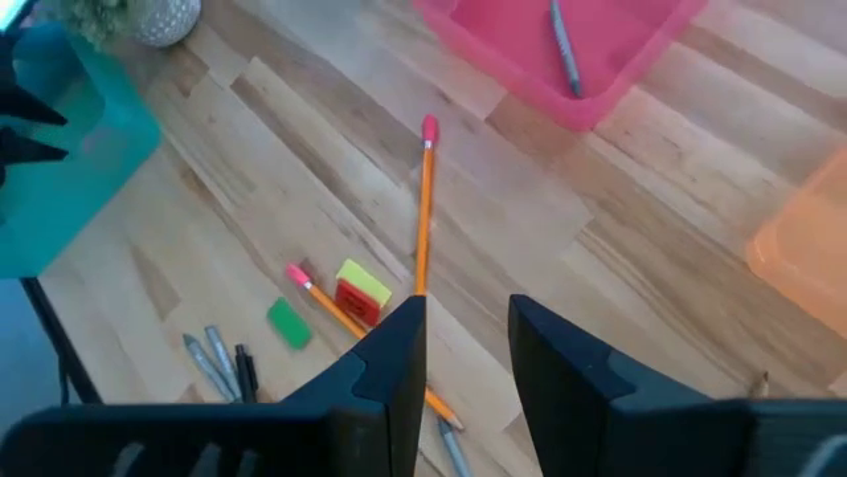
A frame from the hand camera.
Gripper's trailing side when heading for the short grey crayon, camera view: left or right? Left
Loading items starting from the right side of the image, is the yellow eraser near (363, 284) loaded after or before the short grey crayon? After
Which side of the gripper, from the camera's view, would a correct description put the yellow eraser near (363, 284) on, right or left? Left
